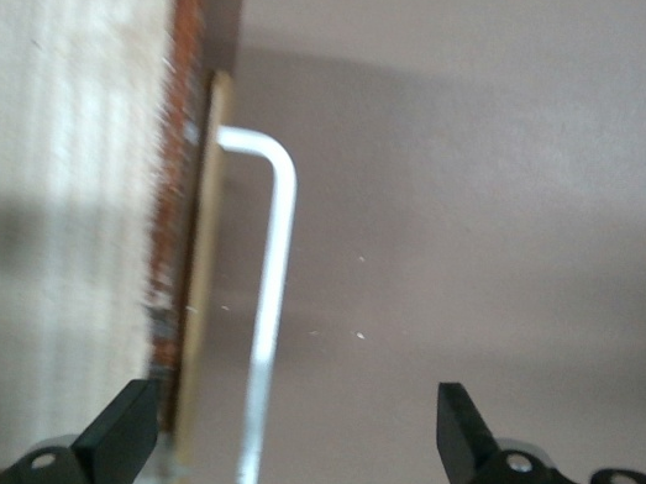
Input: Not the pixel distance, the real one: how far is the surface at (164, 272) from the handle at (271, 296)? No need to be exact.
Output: Best guess: 6 centimeters.
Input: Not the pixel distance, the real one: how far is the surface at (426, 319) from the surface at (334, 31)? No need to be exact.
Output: Best guess: 21 centimeters.
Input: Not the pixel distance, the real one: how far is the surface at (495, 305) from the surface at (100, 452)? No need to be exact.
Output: Best guess: 28 centimeters.
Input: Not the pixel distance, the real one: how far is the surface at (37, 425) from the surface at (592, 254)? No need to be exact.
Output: Best guess: 35 centimeters.
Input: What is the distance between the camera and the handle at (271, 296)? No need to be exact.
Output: Depth: 20 centimeters.
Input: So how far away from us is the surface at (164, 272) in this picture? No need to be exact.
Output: Looks like 15 centimeters.
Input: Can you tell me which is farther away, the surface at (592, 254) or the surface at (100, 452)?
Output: The farther one is the surface at (592, 254).
